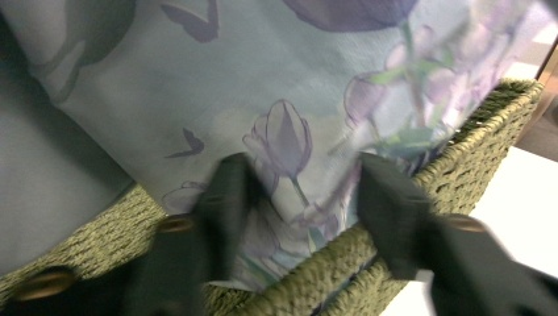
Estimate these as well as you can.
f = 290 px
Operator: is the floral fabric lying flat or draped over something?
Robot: It's draped over the rim of the basket.
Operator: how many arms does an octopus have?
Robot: An octopus has eight arms.
Operator: In this picture, how far from the camera is pixel (x=244, y=121)?
Robot: 10.4cm.
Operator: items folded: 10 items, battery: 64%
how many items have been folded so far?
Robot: 10 items
Operator: So how far away from us is the cloth @ (x=263, y=79) in this picture?
Robot: 10.0cm.
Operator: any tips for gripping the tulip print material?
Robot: Pinch a loose fold gently and lift slowly so it doesn't snag on the rough weave.
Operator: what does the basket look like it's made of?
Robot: It looks like woven plant fibre, something like seagrass.
